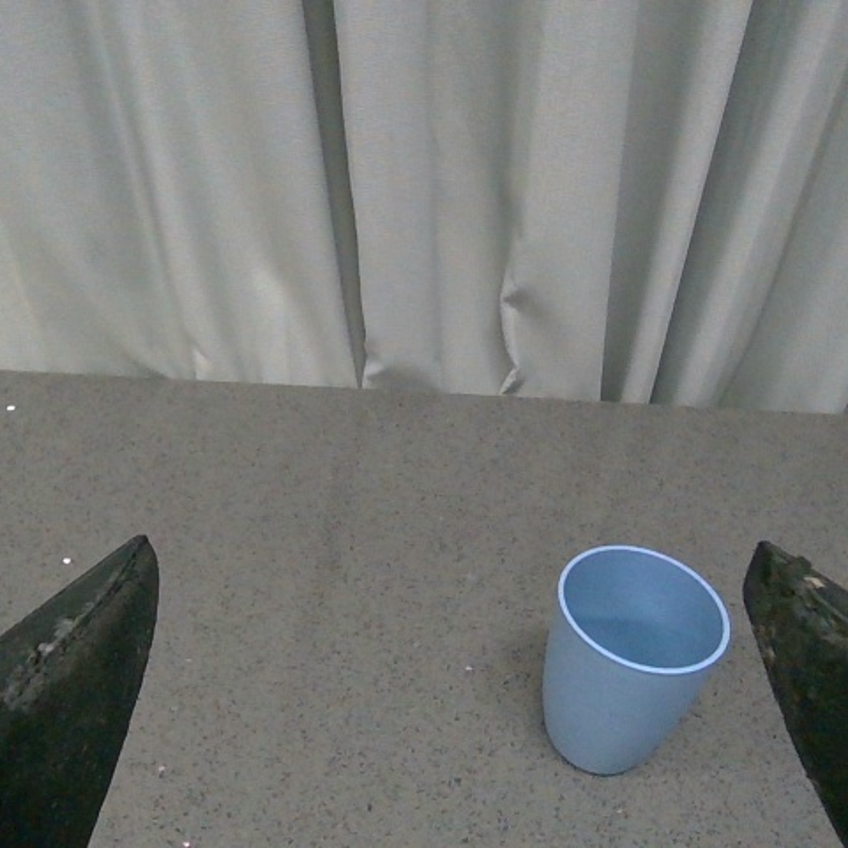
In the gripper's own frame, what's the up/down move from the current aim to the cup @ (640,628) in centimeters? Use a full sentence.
In the gripper frame, the cup @ (640,628)'s up/down displacement from the approach line is 20.8 centimetres down.

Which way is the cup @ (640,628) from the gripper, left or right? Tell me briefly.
The cup @ (640,628) is positioned to the gripper's right.

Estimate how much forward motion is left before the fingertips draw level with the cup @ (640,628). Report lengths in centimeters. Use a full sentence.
Along the tool axis, the cup @ (640,628) sits beyond the tool tip by 19.2 centimetres.

